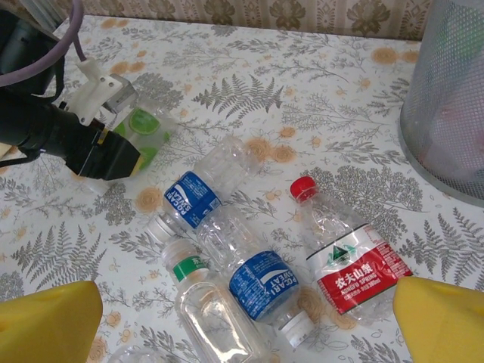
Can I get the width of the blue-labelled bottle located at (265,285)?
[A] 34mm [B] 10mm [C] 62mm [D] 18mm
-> [C]
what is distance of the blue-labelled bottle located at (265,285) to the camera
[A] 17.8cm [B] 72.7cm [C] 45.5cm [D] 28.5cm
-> [D]
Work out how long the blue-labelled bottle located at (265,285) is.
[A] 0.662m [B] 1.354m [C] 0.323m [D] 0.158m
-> [D]
